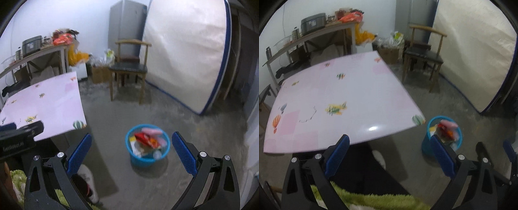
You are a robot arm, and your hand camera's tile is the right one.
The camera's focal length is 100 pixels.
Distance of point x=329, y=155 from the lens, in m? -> 0.069 m
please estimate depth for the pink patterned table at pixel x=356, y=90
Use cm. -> 30.4 cm
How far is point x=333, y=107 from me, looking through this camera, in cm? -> 25.1 cm
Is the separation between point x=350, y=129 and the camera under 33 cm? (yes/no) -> Yes
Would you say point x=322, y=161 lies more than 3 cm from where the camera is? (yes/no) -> Yes
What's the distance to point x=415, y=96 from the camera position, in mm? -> 1028 mm
